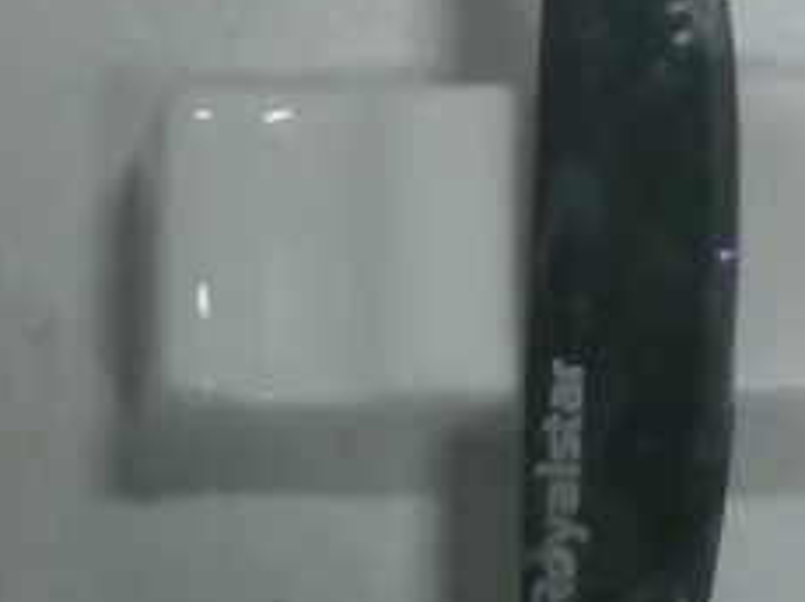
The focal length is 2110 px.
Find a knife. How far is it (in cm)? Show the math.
Location: (631, 239)
Endpoints: (522, 505), (718, 511)
Apparent span = sqrt((718 - 522)^2 + (511 - 505)^2) = 196 px
True span: about 1.8 cm
Depth = focal length * true span / apparent span = 2110 * 1.8 / 196 = 19.4 cm
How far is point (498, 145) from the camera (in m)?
0.202
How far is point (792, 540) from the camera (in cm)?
21.5
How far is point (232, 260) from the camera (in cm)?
20.1
